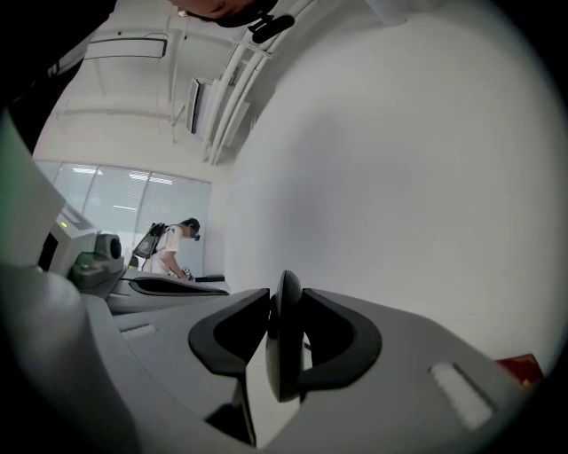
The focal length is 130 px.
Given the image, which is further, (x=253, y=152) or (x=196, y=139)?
(x=196, y=139)

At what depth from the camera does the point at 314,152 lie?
0.525 meters

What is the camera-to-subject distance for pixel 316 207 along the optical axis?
1.615ft

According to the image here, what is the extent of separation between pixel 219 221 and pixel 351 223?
2.142 m

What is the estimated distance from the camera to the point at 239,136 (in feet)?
6.622

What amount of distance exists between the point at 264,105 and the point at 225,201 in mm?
1592

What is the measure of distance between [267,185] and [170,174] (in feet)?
6.784

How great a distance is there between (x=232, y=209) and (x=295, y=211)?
1.392 meters

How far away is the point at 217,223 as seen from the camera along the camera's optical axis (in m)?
2.071

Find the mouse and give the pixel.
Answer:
[286,342]

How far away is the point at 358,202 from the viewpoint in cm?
35.6

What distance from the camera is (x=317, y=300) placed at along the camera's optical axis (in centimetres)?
8.5

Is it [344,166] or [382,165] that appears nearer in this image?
[382,165]

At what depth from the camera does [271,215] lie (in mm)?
783

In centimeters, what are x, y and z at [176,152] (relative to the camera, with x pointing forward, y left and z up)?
(181.6, 192.9, 127.4)

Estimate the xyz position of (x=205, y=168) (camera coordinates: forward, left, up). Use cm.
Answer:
(211.2, 143.7, 100.9)

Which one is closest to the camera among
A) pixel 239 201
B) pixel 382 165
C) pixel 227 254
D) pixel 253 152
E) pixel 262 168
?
pixel 382 165

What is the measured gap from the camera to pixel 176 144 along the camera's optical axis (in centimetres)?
181.6
